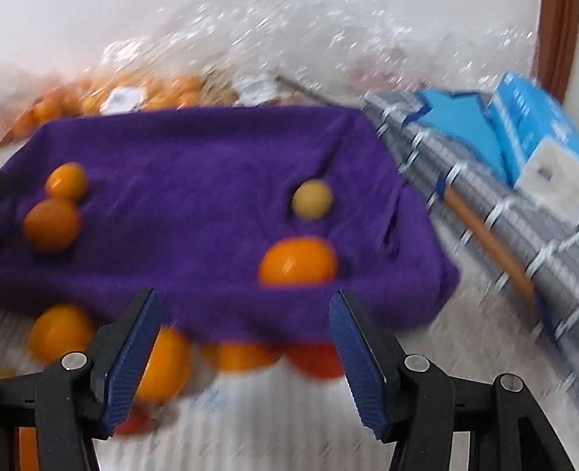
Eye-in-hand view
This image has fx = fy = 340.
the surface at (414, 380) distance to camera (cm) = 7.4
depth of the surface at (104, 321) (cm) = 16.3
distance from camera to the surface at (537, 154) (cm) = 21.3
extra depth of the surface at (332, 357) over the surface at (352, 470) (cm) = 4.4
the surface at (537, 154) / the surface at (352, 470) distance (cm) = 24.8
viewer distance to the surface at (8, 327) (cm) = 16.4
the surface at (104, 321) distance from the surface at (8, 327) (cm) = 8.4
